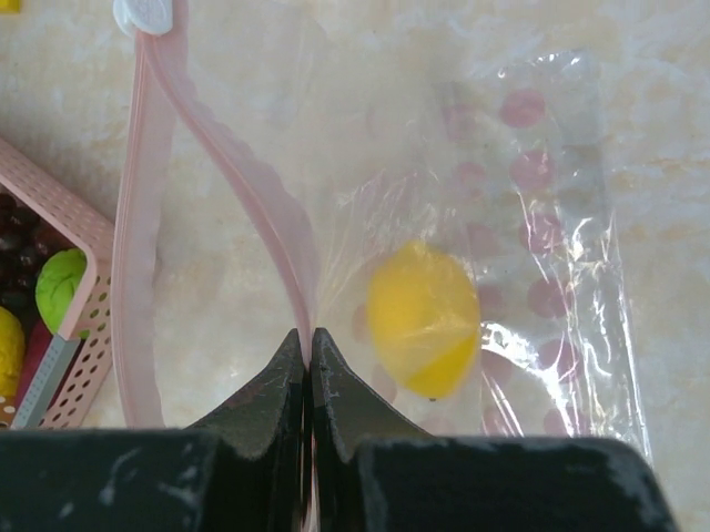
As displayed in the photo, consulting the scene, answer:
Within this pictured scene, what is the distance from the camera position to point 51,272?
34.1 centimetres

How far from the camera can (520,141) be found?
0.310 metres

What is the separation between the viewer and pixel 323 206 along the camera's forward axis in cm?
34.7

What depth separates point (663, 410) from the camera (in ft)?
0.936

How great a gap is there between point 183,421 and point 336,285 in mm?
173

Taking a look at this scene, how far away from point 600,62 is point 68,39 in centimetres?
43.9

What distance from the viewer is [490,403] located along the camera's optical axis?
0.312 metres

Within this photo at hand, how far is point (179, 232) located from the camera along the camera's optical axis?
0.383 metres

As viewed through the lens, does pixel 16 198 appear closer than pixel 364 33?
No

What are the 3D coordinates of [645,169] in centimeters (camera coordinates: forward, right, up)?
(29.1, 16.9, 5.7)

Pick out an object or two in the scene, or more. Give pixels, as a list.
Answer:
- white slider (145, 14)
- zipper (257, 208)

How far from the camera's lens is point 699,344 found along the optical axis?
0.923 ft

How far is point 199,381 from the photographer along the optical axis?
1.227 ft

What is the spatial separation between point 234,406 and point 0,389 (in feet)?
1.345

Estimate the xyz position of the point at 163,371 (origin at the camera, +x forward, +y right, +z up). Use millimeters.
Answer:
(384, -158, -87)

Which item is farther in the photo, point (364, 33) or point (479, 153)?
point (364, 33)

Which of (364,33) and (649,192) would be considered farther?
(364,33)

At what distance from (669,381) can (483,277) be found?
0.118 m
